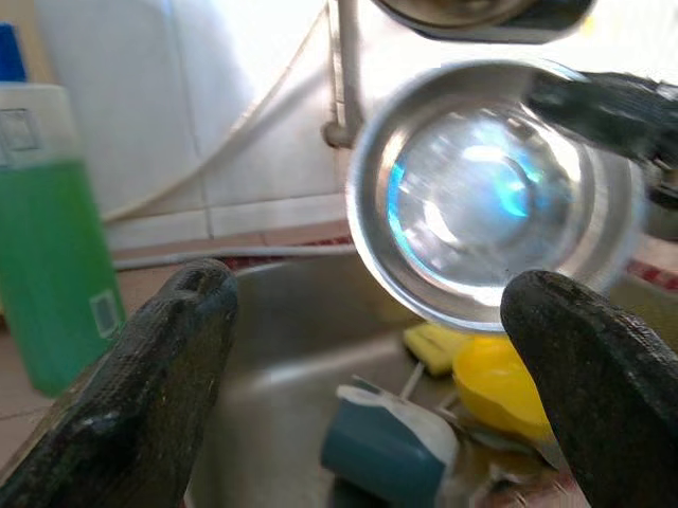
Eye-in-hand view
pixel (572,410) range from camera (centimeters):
8
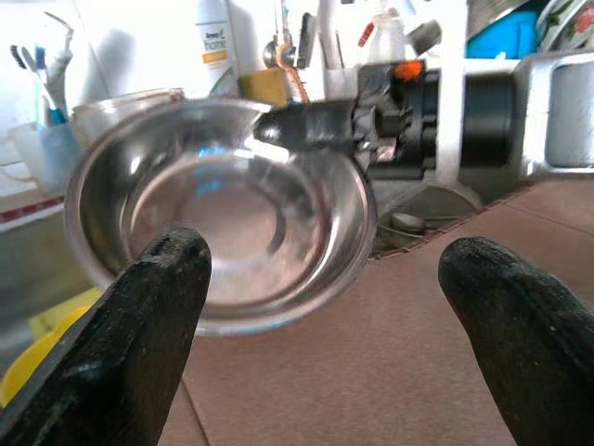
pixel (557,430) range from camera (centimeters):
6
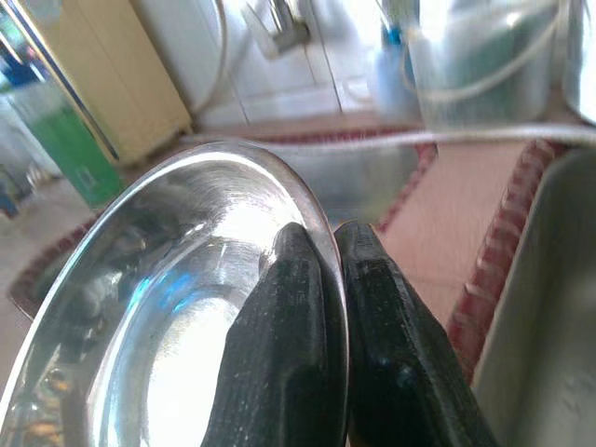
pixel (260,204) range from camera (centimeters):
14
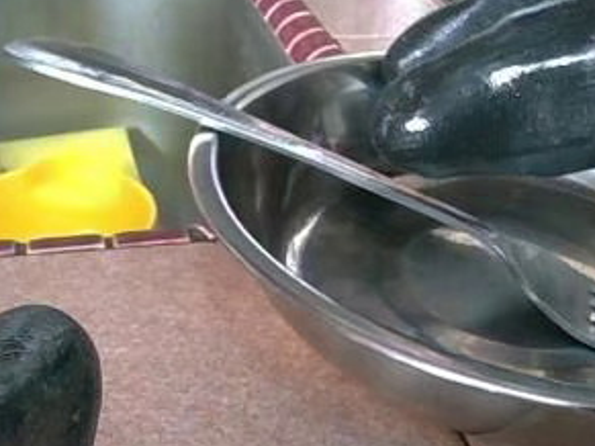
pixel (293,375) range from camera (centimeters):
15
